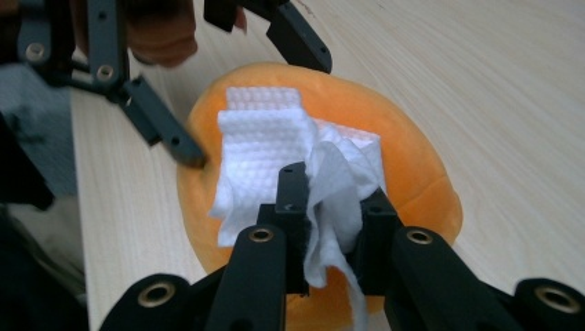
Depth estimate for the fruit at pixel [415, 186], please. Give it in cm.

10.7 cm

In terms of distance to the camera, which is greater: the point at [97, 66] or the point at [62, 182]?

the point at [62, 182]

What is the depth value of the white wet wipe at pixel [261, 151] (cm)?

10.5 cm

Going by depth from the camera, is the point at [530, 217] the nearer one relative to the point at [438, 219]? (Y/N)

N

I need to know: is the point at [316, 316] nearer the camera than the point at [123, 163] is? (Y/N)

Y

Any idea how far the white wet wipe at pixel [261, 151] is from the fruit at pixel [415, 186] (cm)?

5.7 cm

